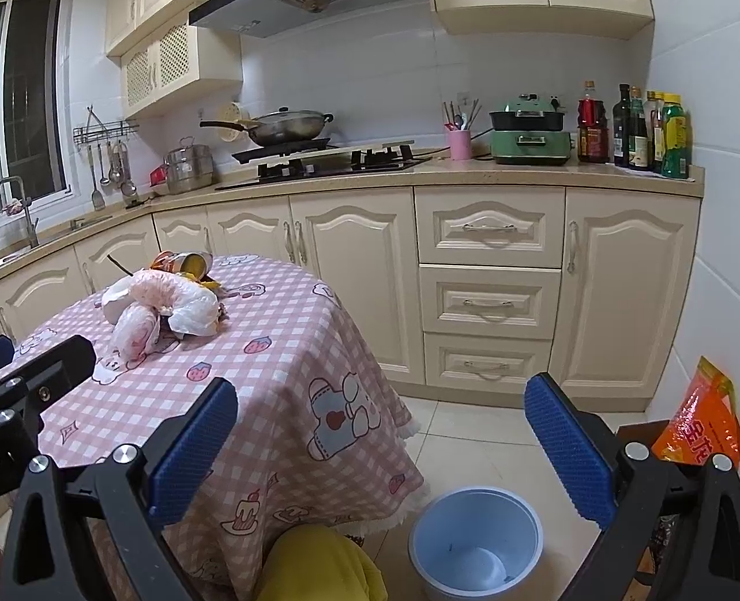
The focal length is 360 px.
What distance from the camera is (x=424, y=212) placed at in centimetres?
93.0

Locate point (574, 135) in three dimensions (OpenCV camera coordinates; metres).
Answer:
(0.771, -0.613, 1.075)

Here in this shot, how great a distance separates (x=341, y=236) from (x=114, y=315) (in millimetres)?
741

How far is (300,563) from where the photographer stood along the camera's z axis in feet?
1.05

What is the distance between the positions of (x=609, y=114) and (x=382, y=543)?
158.0cm

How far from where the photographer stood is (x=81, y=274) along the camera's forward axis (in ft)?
3.50

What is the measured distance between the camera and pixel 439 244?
0.95 metres

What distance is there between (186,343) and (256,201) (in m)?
0.87

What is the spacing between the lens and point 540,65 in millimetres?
1034

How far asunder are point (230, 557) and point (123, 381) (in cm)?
20.5

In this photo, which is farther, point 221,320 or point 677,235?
point 677,235

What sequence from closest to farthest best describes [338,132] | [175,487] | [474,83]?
[175,487] < [474,83] < [338,132]

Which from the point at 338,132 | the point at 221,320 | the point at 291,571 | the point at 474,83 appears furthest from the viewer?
the point at 338,132

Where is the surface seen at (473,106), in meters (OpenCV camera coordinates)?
(0.392, -0.732, 1.166)

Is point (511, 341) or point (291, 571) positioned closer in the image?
point (291, 571)

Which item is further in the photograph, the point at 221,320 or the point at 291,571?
the point at 221,320

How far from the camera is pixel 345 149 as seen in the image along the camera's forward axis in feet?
3.43

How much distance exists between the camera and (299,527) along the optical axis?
1.279 feet

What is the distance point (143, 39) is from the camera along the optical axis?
4.200ft

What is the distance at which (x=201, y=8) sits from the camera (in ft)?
3.06

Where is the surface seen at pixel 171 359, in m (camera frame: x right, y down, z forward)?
(-0.210, 0.065, 0.332)

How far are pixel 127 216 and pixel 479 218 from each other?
4.579ft

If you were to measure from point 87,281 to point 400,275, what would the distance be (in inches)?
48.21
